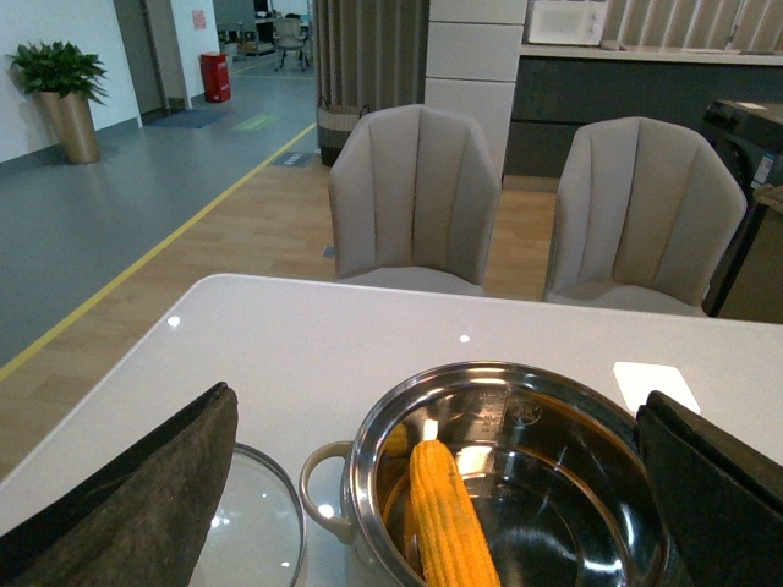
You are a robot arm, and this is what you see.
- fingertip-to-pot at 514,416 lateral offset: Right 10 centimetres
